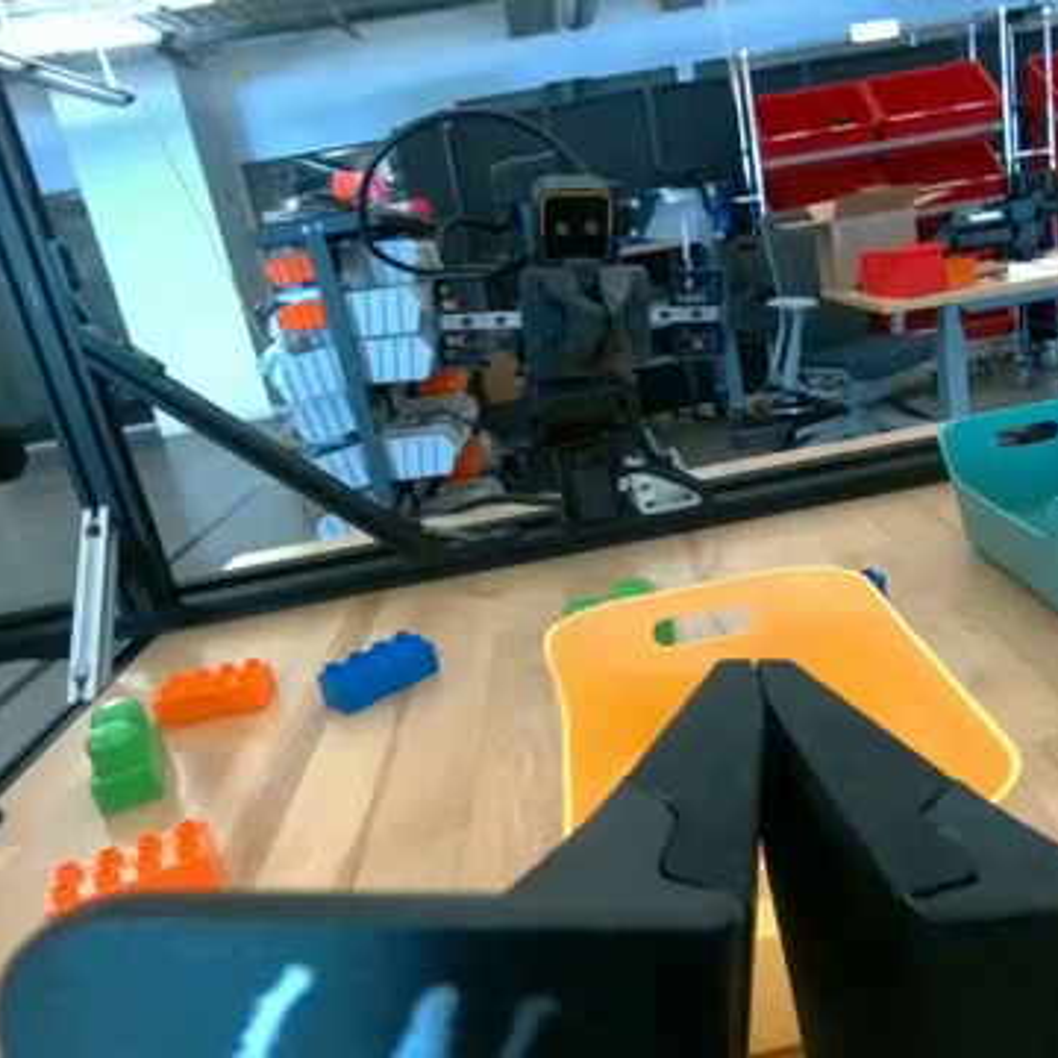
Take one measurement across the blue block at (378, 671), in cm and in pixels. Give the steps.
True size ≈ 6.5 cm
Edge pixels: (325, 695), (433, 648)
Size in the image = √((433 - 325)² + (695 - 648)²) = 118 px
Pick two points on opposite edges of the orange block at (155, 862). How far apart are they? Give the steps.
True size ≈ 6.5 cm
Edge pixels: (54, 879), (217, 852)
Size in the image = √((217 - 54)² + (879 - 852)²) = 165 px
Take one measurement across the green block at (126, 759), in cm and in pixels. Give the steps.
True size ≈ 5.6 cm
Edge pixels: (121, 700), (130, 805)
Size in the image = √((130 - 121)² + (805 - 700)²) = 105 px
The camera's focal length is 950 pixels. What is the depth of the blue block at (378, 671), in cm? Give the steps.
Depth = focal length × true size / size in the image = 950 × 6.5 / 118 = 52.3 cm
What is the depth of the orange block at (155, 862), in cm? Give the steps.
Depth = focal length × true size / size in the image = 950 × 6.5 / 165 = 37.4 cm
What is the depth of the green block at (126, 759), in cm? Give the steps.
Depth = focal length × true size / size in the image = 950 × 5.6 / 105 = 50.7 cm
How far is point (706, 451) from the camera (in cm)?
380.9
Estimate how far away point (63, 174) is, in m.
4.118
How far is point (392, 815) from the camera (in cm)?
42.9
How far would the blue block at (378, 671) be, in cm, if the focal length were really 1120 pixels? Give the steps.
Depth = focal length × true size / size in the image = 1120 × 6.5 / 118 = 61.7 cm
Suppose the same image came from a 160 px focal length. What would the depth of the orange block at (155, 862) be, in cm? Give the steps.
Depth = focal length × true size / size in the image = 160 × 6.5 / 165 = 6.3 cm
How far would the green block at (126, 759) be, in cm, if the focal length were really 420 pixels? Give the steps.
Depth = focal length × true size / size in the image = 420 × 5.6 / 105 = 22.4 cm
